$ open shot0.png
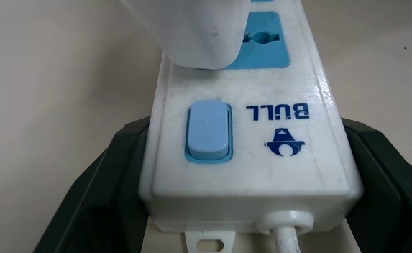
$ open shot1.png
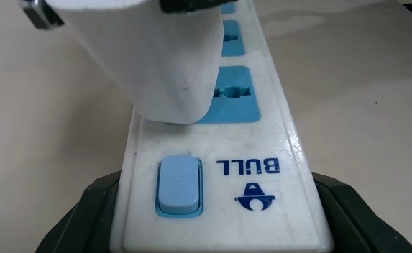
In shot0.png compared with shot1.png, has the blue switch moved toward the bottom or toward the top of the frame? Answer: Toward the top.
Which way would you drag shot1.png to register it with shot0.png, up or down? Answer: Up.
